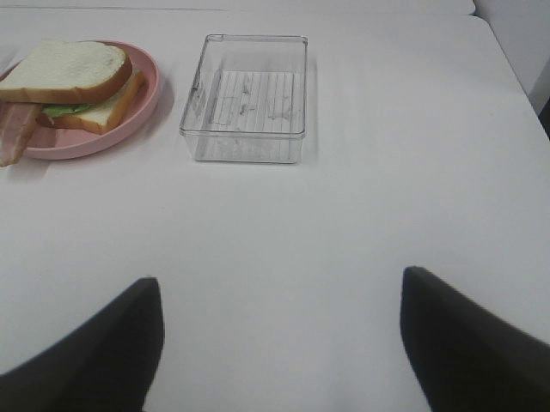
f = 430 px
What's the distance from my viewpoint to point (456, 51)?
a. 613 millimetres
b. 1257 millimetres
a
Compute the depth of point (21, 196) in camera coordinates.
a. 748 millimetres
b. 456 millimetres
b
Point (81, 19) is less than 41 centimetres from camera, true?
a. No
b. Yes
a
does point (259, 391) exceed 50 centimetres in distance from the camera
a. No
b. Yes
a
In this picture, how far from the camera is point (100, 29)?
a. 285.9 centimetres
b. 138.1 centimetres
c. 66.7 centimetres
c
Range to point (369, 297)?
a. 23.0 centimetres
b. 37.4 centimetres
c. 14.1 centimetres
b
